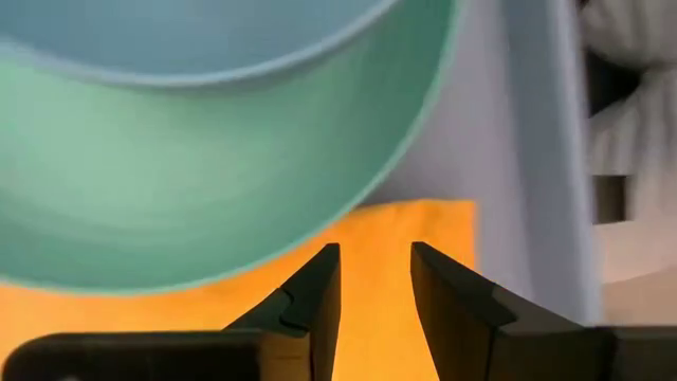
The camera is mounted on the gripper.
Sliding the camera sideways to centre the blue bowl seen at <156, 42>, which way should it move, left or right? Left.
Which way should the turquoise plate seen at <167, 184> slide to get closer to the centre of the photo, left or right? Right.
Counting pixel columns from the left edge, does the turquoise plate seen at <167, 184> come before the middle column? Yes.
